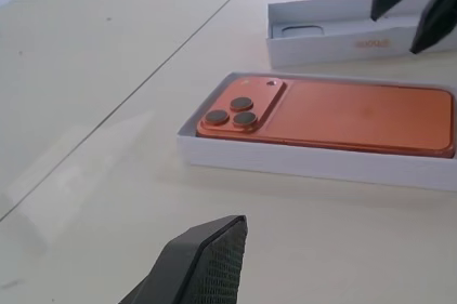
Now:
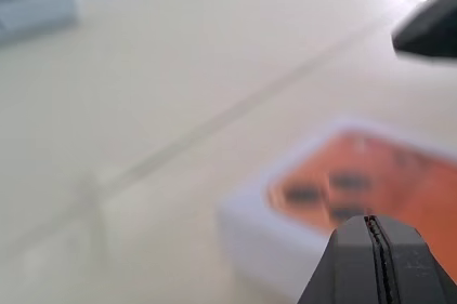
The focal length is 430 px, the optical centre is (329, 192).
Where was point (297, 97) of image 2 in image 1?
[195, 52]
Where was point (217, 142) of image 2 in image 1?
[147, 94]
